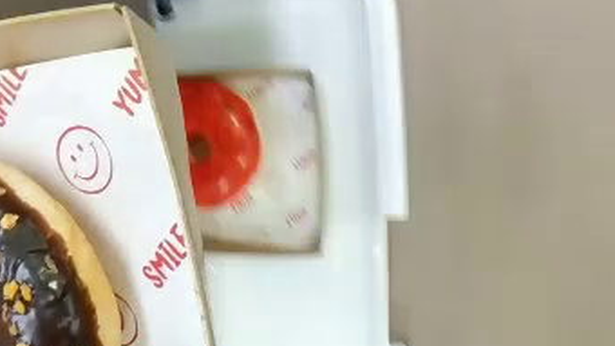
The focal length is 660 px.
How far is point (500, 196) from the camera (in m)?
0.43
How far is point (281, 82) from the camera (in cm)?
45.2
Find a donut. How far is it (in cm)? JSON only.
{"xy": [223, 134], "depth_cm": 45.4}
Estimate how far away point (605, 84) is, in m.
0.38
